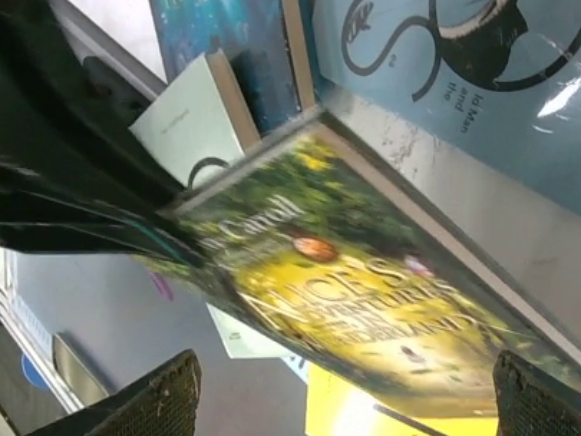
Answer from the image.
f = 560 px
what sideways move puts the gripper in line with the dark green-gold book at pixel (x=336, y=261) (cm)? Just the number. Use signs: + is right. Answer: -0.3
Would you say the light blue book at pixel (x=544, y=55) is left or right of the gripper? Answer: right
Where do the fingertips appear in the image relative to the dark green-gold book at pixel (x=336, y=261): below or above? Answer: below
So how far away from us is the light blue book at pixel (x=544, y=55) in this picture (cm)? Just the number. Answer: 27.3
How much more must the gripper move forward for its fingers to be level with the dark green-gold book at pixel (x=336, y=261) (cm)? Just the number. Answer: 6.6
